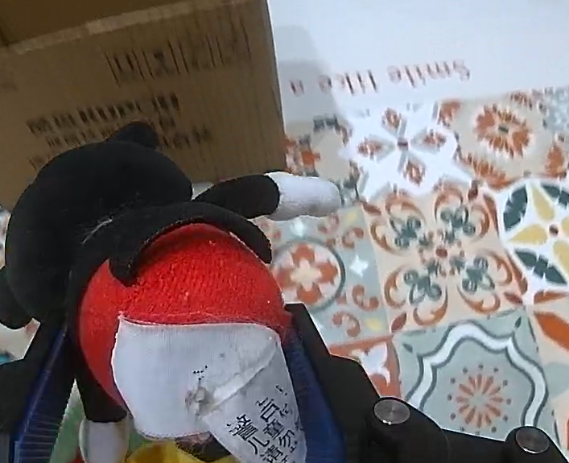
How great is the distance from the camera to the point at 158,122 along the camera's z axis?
12.00 inches

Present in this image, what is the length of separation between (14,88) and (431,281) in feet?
0.94

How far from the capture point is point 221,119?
31.0cm

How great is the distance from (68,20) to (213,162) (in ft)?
0.62

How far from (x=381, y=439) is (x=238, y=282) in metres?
0.04

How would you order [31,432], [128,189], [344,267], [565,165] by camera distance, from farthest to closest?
[565,165] → [344,267] → [128,189] → [31,432]

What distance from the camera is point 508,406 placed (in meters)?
0.26

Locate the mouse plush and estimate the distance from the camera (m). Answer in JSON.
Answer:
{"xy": [158, 279], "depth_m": 0.093}

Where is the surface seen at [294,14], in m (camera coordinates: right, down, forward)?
(0.018, -0.231, 0.499)

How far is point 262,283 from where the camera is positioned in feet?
0.34

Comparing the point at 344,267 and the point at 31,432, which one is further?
the point at 344,267

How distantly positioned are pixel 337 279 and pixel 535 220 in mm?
153

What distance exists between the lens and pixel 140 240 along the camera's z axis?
10.1cm

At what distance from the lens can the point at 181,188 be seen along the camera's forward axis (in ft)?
0.45

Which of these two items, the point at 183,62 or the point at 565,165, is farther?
the point at 565,165

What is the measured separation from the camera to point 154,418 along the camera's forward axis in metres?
0.09

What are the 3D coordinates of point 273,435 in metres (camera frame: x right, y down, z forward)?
(-0.001, 0.039, 0.089)

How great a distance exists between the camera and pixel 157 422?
87mm
